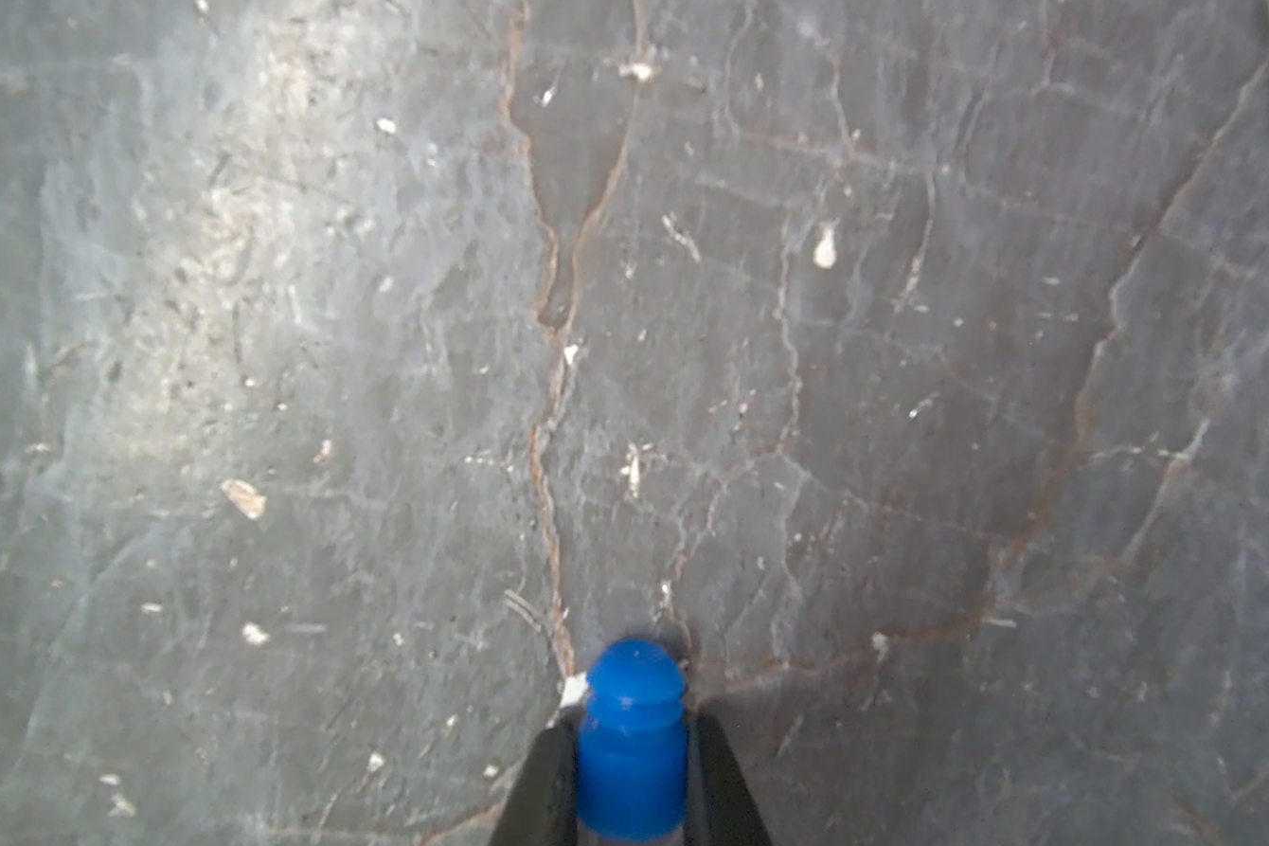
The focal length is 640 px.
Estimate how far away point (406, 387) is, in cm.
9.0
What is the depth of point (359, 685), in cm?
9.6
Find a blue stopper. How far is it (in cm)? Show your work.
Pixel: (635, 736)
Endpoints: (579, 738), (686, 742)
Size in the image = sqrt((686 - 579)^2 + (742 - 738)^2) = 107 px
Physical size: about 1.5 cm
Distance from the camera = focal length * physical size / size in the image = 640 * 1.5 / 107 = 9.0 cm
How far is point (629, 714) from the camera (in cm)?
9.1
